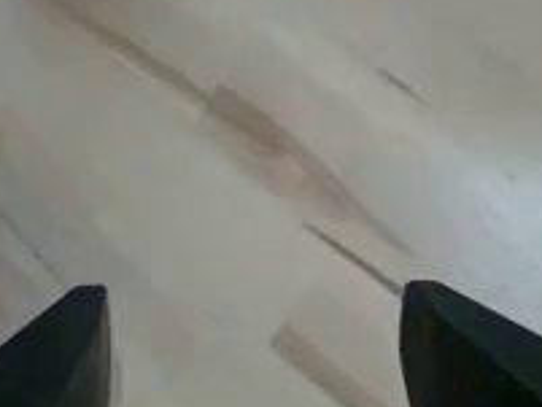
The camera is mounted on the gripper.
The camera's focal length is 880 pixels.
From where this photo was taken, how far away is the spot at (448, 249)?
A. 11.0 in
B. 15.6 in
A
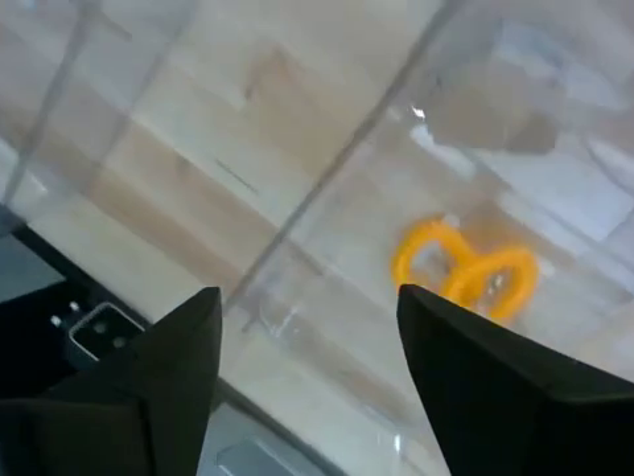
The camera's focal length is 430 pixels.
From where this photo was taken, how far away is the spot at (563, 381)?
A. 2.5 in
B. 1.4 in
A
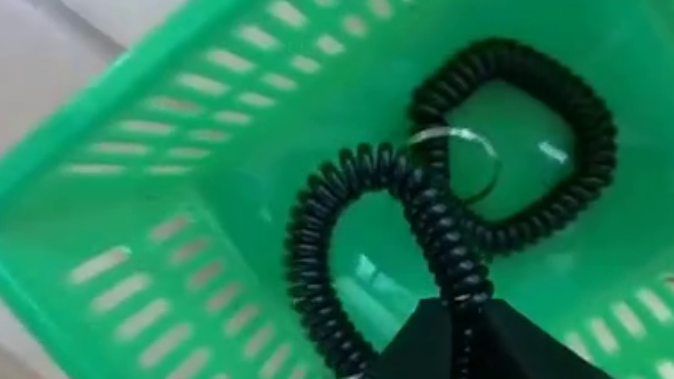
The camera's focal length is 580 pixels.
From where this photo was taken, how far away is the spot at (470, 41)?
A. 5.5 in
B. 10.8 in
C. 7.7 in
A
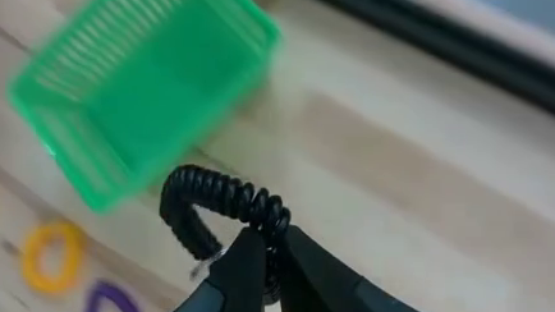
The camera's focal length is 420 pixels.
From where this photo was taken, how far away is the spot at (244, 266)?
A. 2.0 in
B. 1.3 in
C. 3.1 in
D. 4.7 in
C
